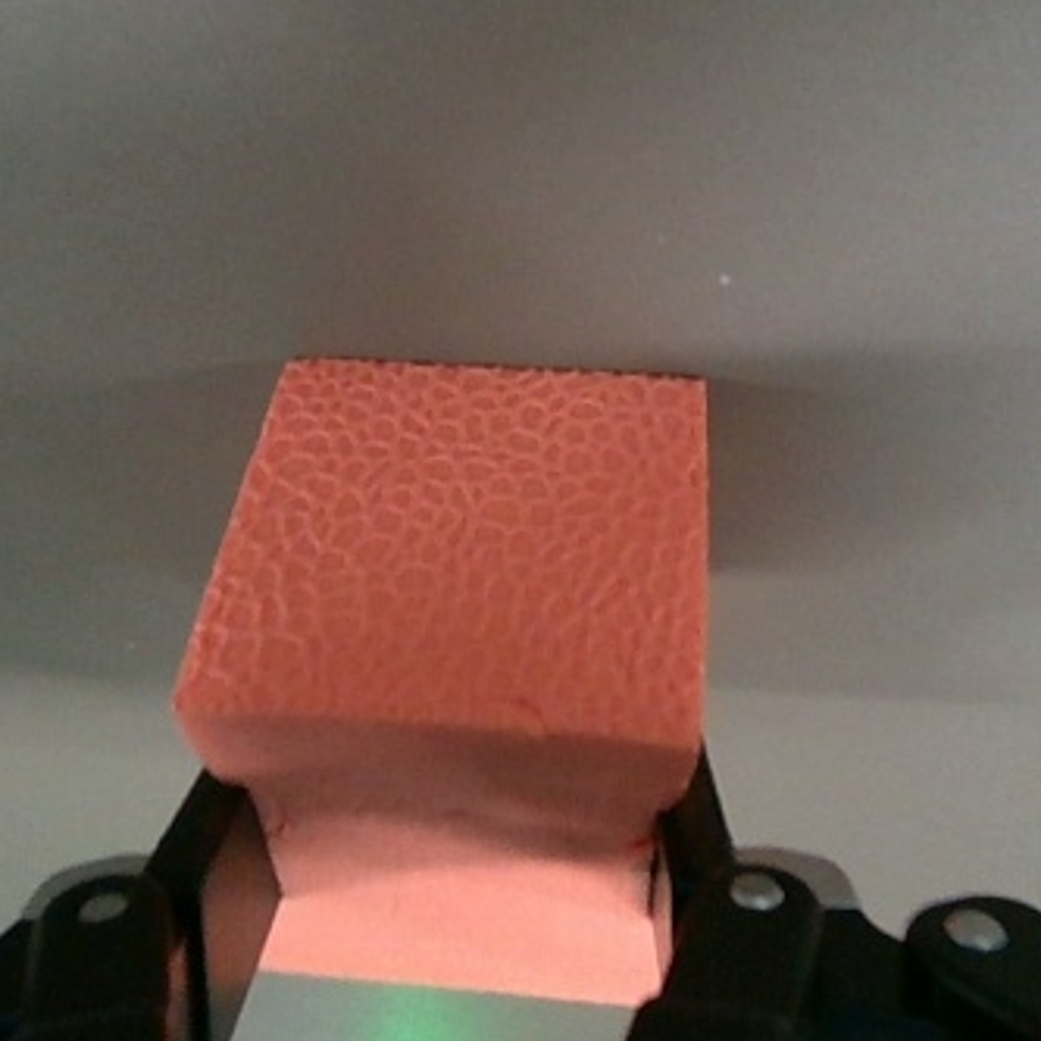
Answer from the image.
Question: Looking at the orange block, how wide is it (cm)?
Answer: about 5.7 centimetres

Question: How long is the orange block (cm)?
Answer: about 8.5 centimetres

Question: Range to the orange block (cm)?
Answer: about 13.4 centimetres

